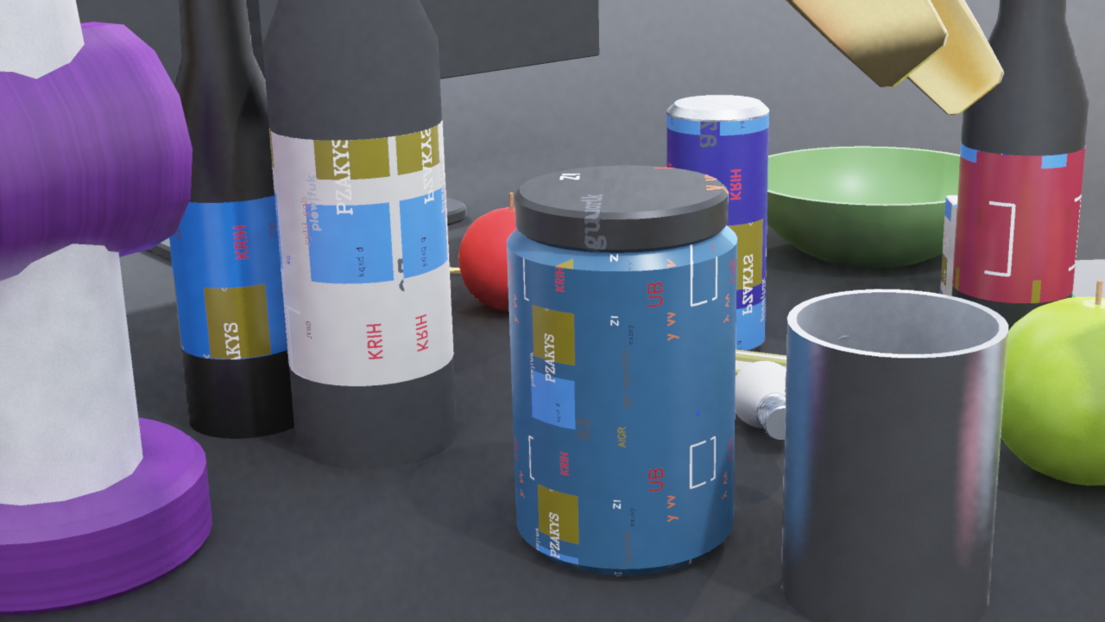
Depth of the bowl at (862, 183) from the viewer, in mm? Use a full sentence.
The depth of the bowl at (862, 183) is 1049mm.
depth of the bulb at (762, 397)
(in mm) Use a full sentence.
Relative to the camera, the bulb at (762, 397) sits at a depth of 684mm.
what is distance of the jar at (623, 366) to the camera
(in mm) Use a full sentence.
The jar at (623, 366) lies at roughly 539mm from the camera.
